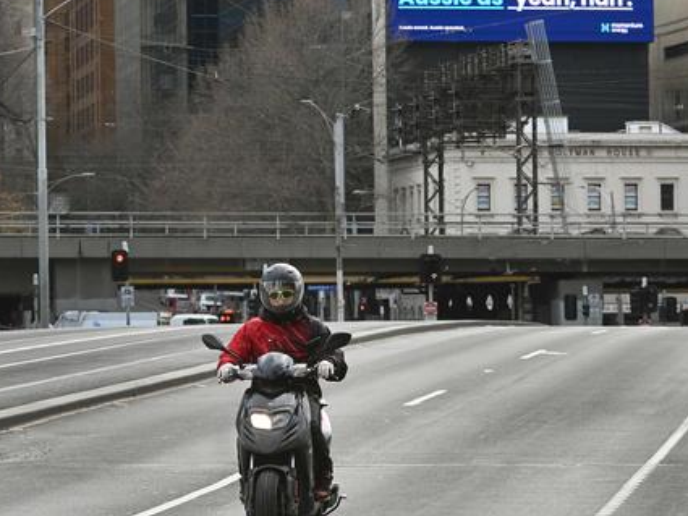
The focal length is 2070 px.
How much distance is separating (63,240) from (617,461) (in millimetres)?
58942

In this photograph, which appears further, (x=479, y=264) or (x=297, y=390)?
(x=479, y=264)

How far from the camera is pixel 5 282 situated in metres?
76.8

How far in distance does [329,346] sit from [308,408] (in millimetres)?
450

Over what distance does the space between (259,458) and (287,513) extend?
1.25 feet

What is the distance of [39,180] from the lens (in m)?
57.6

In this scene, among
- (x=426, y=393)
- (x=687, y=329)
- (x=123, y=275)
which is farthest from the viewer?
(x=123, y=275)

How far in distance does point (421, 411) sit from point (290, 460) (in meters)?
9.86

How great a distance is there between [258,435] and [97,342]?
2361 cm

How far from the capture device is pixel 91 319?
6177 cm

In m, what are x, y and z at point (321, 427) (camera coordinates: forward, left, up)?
(12.60, 0.14, -1.03)

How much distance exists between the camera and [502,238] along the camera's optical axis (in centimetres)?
7974

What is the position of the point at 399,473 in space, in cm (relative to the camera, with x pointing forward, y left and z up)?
(1658, -44, -172)

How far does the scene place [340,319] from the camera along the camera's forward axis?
216 ft

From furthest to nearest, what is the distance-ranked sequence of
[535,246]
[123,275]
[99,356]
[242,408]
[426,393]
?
1. [535,246]
2. [123,275]
3. [99,356]
4. [426,393]
5. [242,408]

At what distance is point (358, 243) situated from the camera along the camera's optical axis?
77682 mm

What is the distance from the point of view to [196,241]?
76299 mm

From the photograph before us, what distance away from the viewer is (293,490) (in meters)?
12.1

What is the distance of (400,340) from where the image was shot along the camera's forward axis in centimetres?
3594

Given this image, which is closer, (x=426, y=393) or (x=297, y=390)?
(x=297, y=390)

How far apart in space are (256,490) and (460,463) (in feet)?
17.9

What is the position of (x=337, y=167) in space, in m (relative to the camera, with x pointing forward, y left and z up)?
(73.01, 0.23, 3.19)

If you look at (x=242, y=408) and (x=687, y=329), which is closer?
(x=242, y=408)
